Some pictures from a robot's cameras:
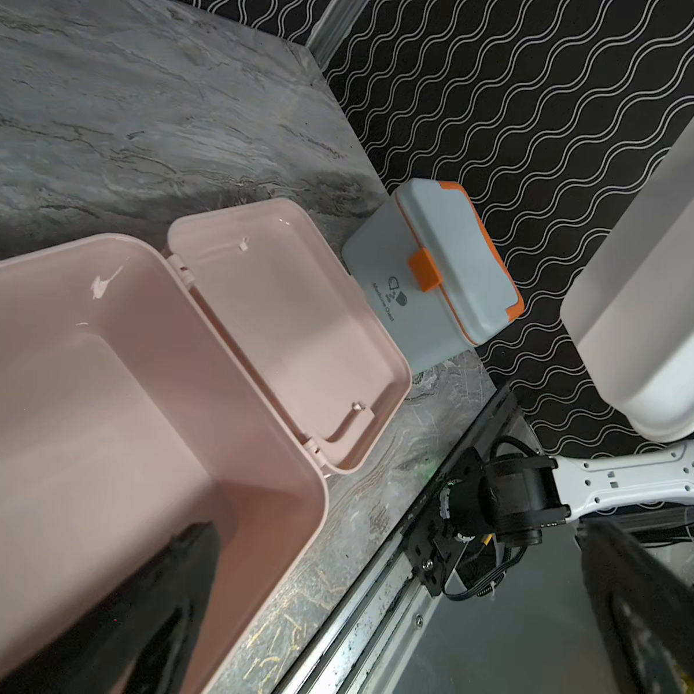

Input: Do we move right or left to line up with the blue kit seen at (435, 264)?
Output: right
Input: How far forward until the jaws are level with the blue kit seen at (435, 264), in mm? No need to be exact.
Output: approximately 394 millimetres
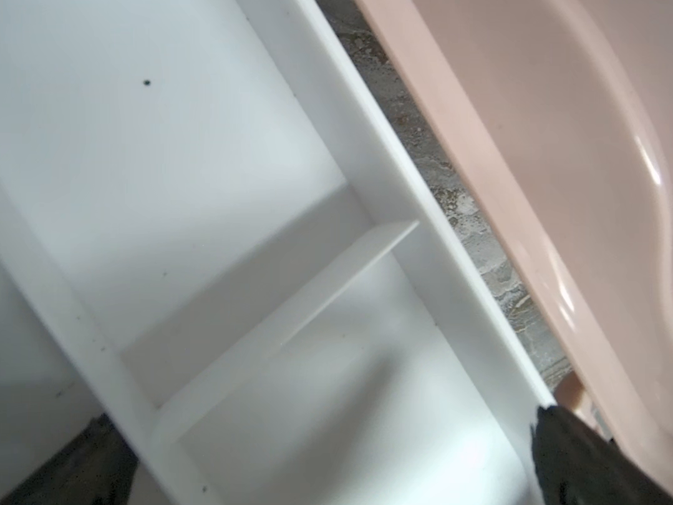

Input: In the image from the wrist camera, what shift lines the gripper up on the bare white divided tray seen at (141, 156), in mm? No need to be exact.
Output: 48 millimetres to the left, 51 millimetres up
